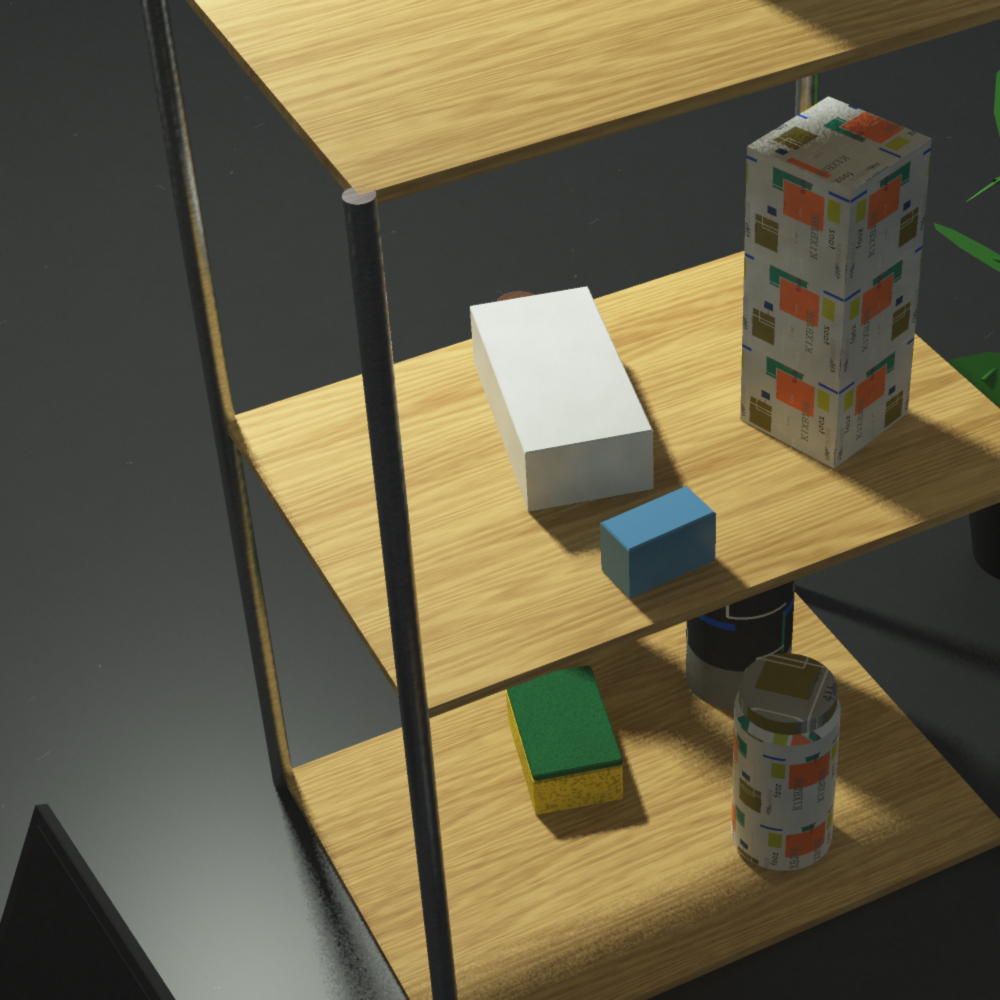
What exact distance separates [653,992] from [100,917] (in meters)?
0.374

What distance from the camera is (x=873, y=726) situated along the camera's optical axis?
1553 millimetres

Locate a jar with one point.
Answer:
(785,761)

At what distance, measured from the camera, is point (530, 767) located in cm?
148.5

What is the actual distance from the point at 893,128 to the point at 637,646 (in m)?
0.541

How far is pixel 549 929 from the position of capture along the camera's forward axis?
142.8cm

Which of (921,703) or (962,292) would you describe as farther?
(962,292)

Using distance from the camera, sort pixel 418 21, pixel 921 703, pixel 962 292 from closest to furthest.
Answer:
pixel 418 21 → pixel 921 703 → pixel 962 292

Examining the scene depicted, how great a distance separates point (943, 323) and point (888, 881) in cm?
65.1

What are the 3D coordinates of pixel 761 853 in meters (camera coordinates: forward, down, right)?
(1.444, 0.233, 0.173)

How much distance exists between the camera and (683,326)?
4.579 feet

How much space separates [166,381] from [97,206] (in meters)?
0.312

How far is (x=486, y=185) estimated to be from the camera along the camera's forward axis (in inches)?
84.63

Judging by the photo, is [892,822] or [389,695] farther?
[389,695]

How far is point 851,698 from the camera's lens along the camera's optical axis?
1576mm

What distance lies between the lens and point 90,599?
1.710m

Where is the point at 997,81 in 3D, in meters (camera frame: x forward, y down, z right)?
(1.487, -0.285, 0.338)

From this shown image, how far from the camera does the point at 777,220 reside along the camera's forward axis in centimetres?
120.8

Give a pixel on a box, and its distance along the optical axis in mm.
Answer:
(831, 277), 1200 mm
